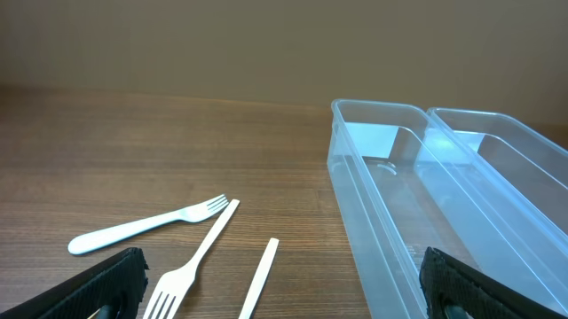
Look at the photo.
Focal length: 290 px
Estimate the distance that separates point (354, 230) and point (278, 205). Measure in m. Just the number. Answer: 0.10
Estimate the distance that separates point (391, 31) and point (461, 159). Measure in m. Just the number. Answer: 0.33
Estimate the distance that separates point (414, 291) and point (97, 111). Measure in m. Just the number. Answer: 0.56
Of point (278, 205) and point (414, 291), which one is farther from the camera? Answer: point (278, 205)
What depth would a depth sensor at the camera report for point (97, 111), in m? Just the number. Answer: 0.51
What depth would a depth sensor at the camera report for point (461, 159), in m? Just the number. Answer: 0.33
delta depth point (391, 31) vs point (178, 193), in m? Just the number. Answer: 0.19
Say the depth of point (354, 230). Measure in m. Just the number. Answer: 0.30
